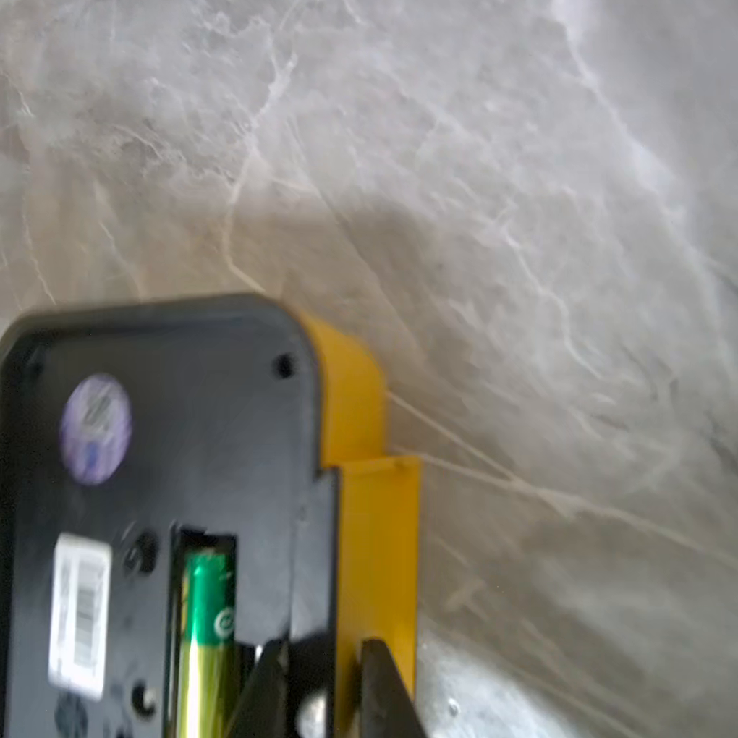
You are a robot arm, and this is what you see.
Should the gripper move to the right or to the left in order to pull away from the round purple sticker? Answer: Right.
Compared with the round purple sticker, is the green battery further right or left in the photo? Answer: Right.
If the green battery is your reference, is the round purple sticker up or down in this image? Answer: Up.
